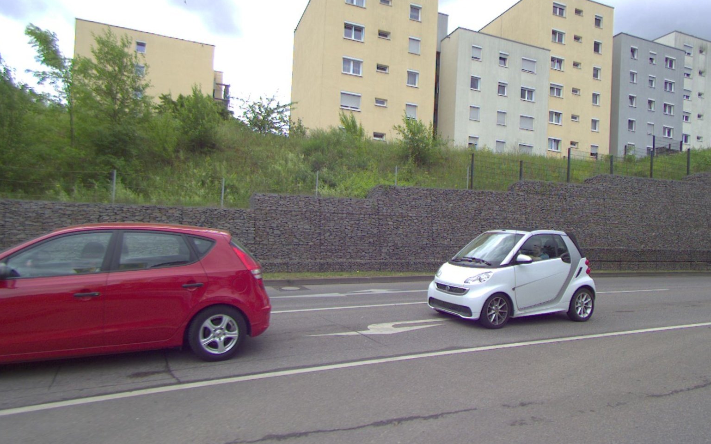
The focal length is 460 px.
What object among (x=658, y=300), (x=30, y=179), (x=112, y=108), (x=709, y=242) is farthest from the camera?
(x=709, y=242)

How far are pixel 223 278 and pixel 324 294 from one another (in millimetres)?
4565

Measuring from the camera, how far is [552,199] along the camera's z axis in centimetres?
1753

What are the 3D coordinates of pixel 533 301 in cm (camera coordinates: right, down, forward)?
(288, 123, 728)

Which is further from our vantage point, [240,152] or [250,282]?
[240,152]

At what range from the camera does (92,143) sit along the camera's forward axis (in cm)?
1644

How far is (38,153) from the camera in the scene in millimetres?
13211

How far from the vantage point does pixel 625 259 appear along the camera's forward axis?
18154 millimetres

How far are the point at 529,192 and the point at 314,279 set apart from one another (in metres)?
9.68

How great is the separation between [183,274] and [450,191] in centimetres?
1244

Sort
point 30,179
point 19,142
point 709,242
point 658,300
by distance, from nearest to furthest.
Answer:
point 658,300, point 19,142, point 30,179, point 709,242

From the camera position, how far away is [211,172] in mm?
15636

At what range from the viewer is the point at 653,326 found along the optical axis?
690 centimetres

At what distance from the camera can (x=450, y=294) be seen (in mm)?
7189

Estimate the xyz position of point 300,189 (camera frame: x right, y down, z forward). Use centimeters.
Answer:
(-189, -107, 1560)

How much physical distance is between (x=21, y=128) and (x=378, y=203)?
34.4 ft

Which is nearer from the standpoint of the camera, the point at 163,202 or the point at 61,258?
the point at 61,258

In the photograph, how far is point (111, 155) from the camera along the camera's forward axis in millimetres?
14105

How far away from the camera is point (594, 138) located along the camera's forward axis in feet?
154

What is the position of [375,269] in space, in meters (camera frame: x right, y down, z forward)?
(0.58, 1.34, 13.34)

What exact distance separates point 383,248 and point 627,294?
707 centimetres

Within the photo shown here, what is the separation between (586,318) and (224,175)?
11.8 meters

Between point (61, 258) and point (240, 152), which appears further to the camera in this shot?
point (240, 152)
